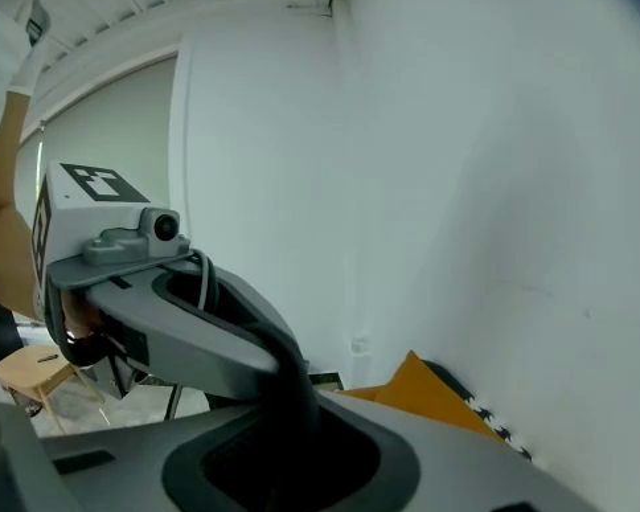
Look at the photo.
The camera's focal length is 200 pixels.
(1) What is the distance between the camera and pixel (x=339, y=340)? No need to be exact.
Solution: 109 cm
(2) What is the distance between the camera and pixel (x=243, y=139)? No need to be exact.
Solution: 93 cm
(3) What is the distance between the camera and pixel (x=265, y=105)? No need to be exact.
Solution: 91 cm
